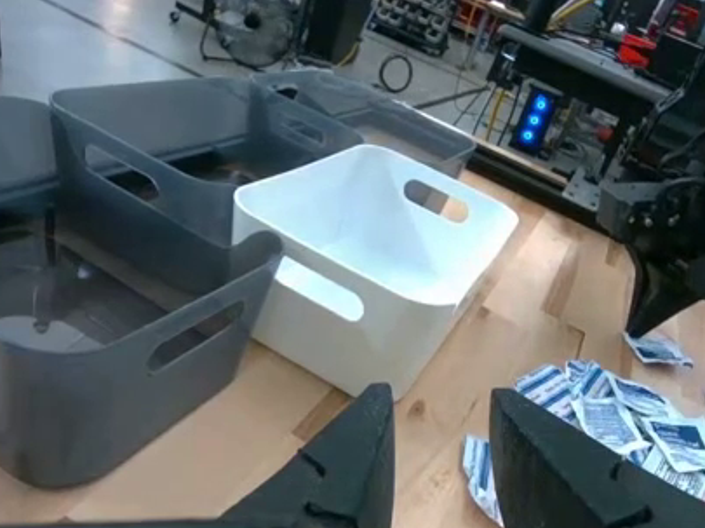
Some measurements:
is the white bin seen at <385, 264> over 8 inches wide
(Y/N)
N

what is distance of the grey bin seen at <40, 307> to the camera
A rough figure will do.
13 inches

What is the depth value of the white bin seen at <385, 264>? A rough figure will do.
19 inches

